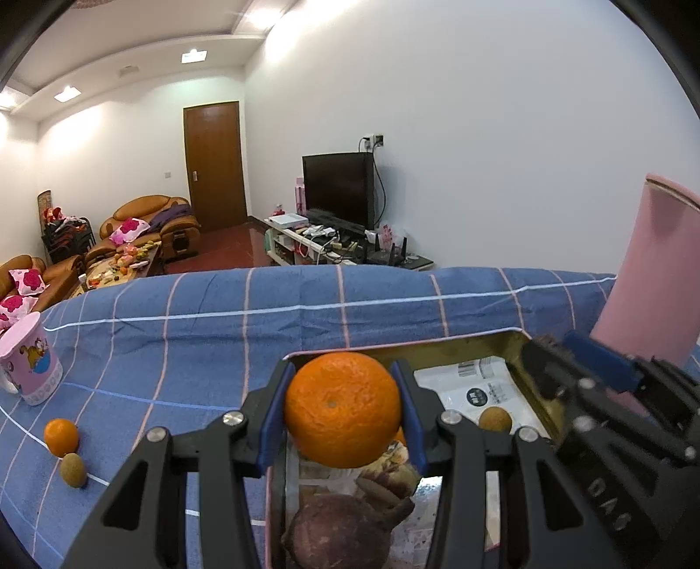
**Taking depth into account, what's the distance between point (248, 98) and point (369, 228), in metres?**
3.398 m

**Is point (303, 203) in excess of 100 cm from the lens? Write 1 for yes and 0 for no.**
1

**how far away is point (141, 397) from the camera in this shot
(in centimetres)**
18.5 cm

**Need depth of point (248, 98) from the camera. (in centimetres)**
299.9 cm

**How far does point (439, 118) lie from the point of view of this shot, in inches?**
39.2 in

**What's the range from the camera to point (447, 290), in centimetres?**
24.1 cm

